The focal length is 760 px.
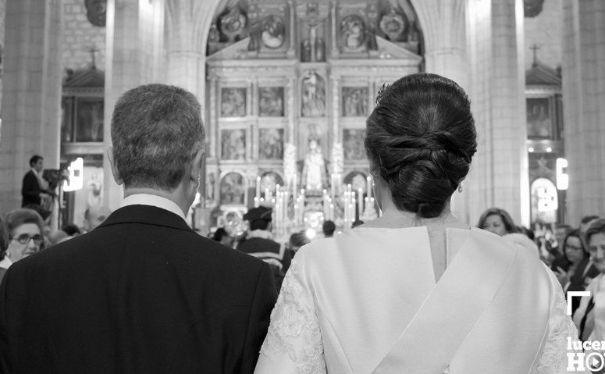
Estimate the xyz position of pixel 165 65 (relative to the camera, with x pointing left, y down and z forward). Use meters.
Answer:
(5.19, -4.63, 28.99)

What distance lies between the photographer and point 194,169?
2.15m

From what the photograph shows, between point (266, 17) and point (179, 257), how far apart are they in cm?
2967

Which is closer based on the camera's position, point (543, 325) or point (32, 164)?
point (543, 325)

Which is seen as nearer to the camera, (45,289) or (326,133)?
(45,289)

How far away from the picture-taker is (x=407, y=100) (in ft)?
5.89

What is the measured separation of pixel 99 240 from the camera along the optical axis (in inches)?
80.1

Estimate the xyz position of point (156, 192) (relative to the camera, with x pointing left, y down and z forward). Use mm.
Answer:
(398, 15, 2082)

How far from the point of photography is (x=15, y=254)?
484 cm

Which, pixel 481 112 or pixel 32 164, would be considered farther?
pixel 481 112

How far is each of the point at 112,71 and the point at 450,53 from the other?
15020 millimetres

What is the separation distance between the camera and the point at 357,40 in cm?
3066

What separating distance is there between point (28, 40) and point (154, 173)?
39.9 ft

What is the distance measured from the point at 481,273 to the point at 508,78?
14.8m

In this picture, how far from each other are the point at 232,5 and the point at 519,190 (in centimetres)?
1849

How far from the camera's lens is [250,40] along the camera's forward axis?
3060 centimetres

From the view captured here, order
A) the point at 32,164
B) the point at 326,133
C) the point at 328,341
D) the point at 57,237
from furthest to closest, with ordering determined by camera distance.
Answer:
the point at 326,133, the point at 32,164, the point at 57,237, the point at 328,341

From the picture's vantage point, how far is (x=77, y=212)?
26.4m

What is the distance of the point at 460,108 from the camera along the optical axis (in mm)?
1800

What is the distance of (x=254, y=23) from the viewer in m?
30.9

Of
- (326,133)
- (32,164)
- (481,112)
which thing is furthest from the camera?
(326,133)

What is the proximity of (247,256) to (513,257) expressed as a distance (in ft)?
2.27

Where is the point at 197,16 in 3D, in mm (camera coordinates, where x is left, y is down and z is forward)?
(4008, -6553, 29212)
